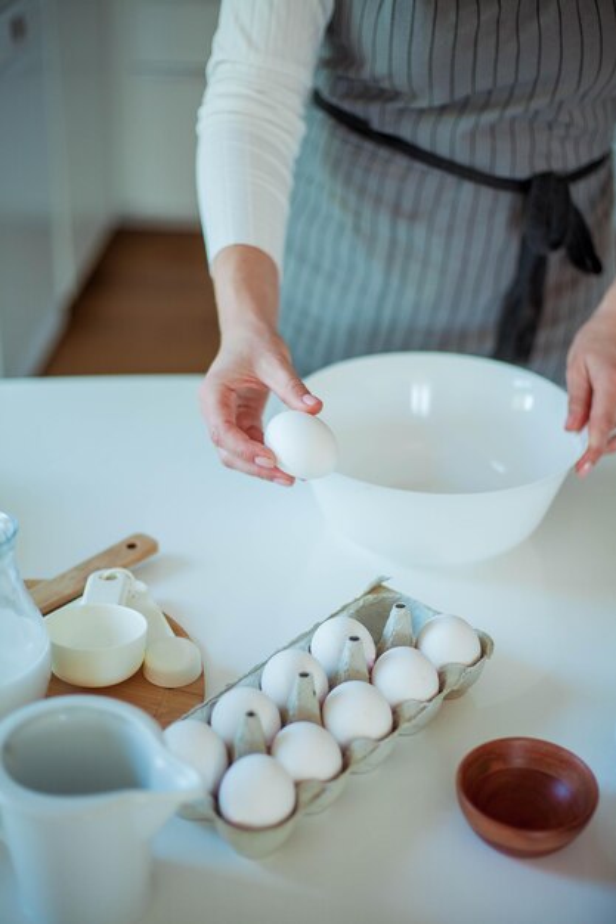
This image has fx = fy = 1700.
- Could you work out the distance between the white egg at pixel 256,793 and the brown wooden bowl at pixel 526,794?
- Approximately 0.17 metres
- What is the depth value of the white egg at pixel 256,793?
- Approximately 0.98 metres
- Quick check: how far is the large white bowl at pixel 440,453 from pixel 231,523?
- Approximately 0.21 metres
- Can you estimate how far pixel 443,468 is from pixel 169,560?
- Approximately 0.27 metres
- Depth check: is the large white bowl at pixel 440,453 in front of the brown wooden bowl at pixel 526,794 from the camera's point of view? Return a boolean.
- False
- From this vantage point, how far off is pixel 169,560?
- Approximately 1.29 metres
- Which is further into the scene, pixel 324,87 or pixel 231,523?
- Pixel 324,87
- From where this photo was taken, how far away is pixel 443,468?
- Approximately 1.44 metres
